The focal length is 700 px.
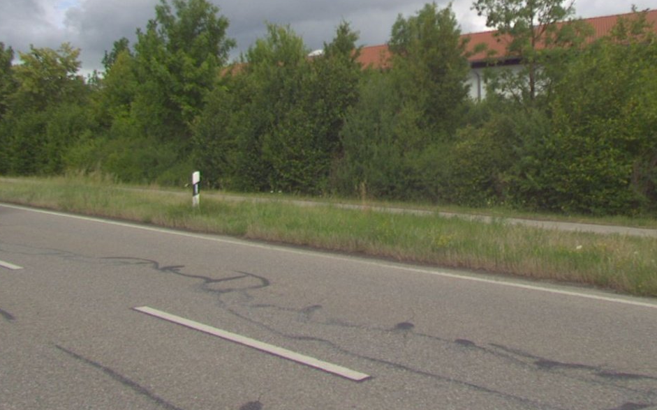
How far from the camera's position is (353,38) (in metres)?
27.1

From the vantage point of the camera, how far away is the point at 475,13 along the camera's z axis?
18352 mm

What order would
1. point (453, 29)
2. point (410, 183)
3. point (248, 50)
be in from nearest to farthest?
1. point (410, 183)
2. point (453, 29)
3. point (248, 50)

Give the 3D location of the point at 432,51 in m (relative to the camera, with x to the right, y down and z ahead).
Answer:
(3.45, -4.91, 22.48)

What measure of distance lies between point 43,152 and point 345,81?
67.9 ft

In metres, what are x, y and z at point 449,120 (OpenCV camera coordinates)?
(3.77, -2.56, 21.32)

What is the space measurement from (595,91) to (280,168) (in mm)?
11017

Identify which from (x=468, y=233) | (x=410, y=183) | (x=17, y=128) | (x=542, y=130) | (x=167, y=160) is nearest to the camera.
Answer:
(x=468, y=233)

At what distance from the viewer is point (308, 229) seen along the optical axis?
38.0ft

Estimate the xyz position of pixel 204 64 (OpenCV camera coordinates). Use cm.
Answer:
(-540, -596, 3033)

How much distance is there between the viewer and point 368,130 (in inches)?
822

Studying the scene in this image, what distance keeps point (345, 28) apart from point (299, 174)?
702 centimetres

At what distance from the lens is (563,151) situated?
50.6ft

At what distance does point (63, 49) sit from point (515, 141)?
33404mm

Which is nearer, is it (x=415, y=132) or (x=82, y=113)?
(x=415, y=132)

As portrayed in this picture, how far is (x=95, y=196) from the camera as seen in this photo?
20.4 m

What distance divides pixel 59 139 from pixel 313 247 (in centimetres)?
2891

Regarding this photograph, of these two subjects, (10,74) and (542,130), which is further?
(10,74)

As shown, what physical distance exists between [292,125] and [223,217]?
9.54 metres

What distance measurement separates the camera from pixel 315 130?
22491 millimetres

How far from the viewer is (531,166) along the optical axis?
1633 cm

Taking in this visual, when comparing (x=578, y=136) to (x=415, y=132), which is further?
(x=415, y=132)

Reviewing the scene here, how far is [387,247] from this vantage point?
10.1 meters
